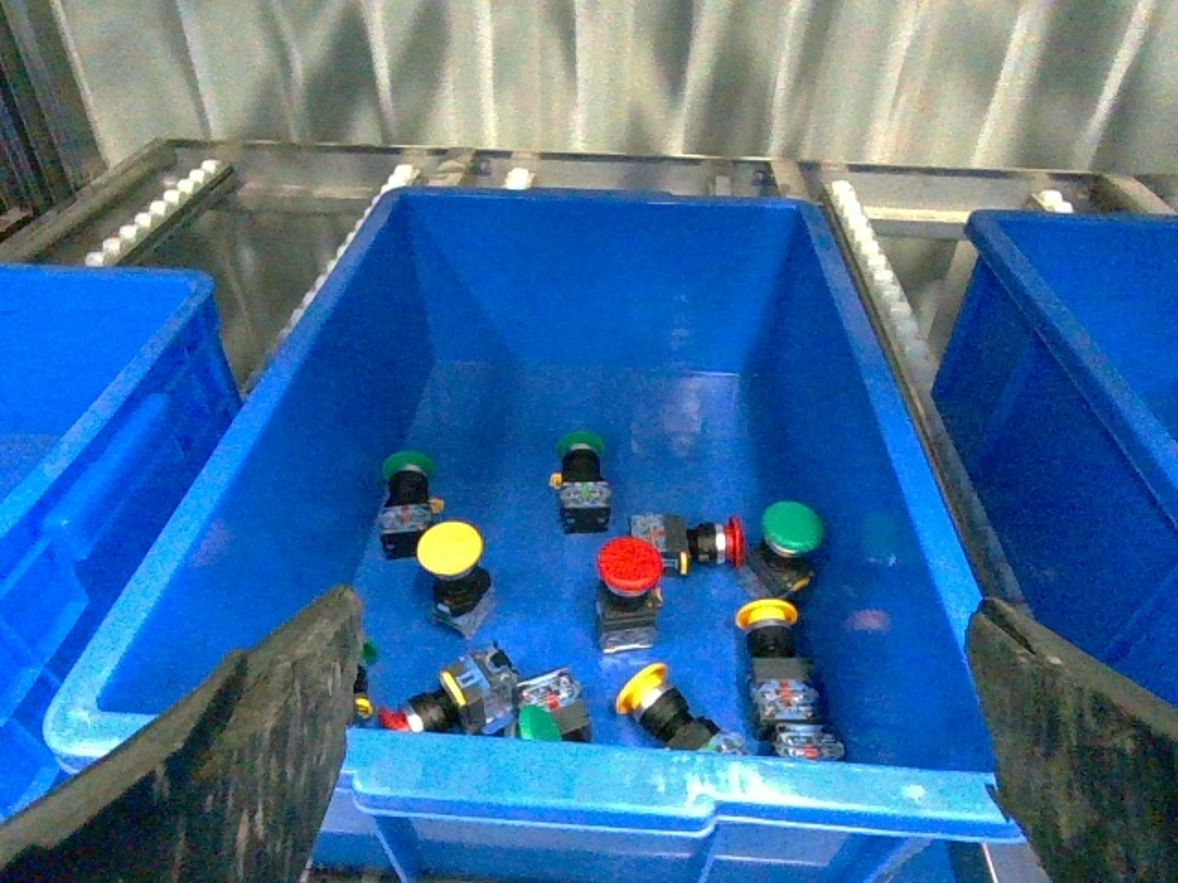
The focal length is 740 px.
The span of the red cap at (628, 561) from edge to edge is 0.04 m.
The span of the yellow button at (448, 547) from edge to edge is 0.04 m.
